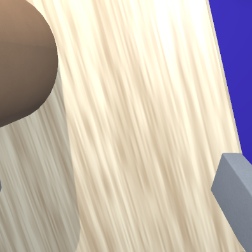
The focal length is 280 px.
Question: The point at x=13, y=134 and the point at x=246, y=34: which of them is farther from the lens?
[1] the point at x=13, y=134
[2] the point at x=246, y=34
Answer: 2

Question: depth from camera for the point at x=20, y=134
[1] 204 mm
[2] 145 mm
[3] 286 mm
Answer: 1

Question: Camera-to-point at x=205, y=137 range?
[1] 192 mm
[2] 132 mm
Answer: 1

Question: Let me know the depth of the point at x=102, y=176.
[1] 358 mm
[2] 205 mm
[3] 627 mm
[4] 1099 mm
Answer: 2

Question: quick q: the point at x=61, y=195 under 90 mm from the cam?
[1] Yes
[2] No
Answer: 2

Question: Depth to the point at x=73, y=133, please.
[1] 200 mm
[2] 359 mm
[3] 111 mm
[4] 645 mm
Answer: 1

Question: What's the length of the vector from the point at x=102, y=176 to the point at x=205, y=137?
[1] 124 mm
[2] 76 mm
Answer: 2

